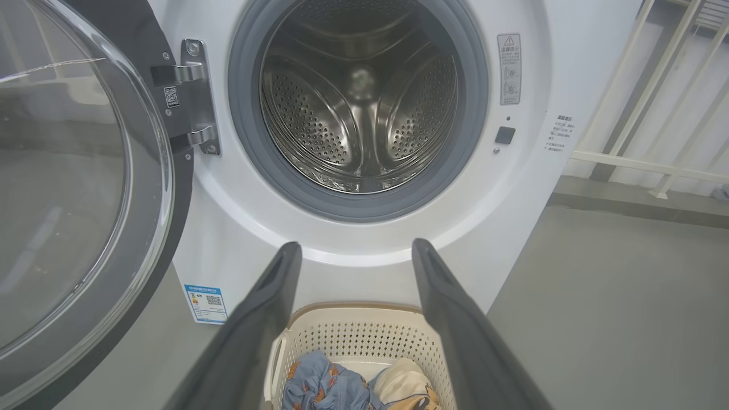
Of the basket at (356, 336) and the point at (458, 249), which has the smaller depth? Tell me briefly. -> Closer: the point at (458, 249)
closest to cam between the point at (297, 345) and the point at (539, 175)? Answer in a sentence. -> It looks like the point at (539, 175) is nearer.
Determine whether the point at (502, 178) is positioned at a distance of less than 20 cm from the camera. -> No
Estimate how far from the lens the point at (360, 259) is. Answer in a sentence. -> It's about 47.4 cm away.
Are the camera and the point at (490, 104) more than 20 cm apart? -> Yes
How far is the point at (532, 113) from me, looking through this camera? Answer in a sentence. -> That's 35.5 cm.
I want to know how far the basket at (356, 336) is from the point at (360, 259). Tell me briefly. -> Around 16.7 cm.
